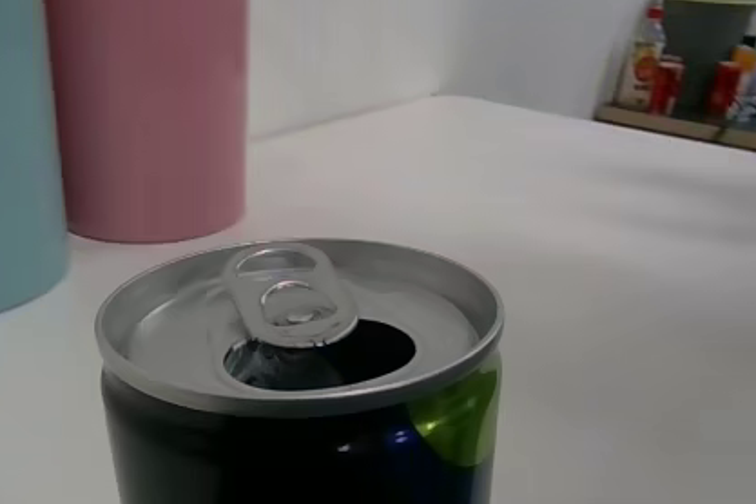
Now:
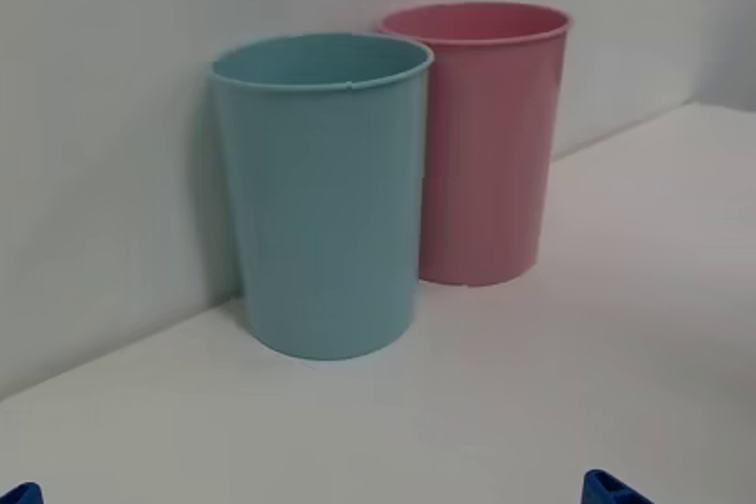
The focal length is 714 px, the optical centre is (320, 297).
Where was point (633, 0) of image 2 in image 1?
out of view
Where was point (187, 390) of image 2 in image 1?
out of view
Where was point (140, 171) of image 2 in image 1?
out of view
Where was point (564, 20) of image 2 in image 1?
out of view
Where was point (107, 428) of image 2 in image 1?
out of view
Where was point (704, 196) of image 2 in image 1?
[440, 164]
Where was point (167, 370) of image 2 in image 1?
out of view
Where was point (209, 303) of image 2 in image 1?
out of view
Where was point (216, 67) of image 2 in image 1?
out of view
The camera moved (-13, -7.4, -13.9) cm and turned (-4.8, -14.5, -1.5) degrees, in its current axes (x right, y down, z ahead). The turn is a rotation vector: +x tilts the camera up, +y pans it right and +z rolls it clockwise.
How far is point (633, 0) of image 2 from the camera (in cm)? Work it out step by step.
Match in image 1: out of view, so can't triangulate
Estimated depth ≈ 87.6 cm
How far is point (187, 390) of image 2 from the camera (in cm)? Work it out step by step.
Match in image 1: out of view, so can't triangulate
Estimated depth ≈ 56.1 cm
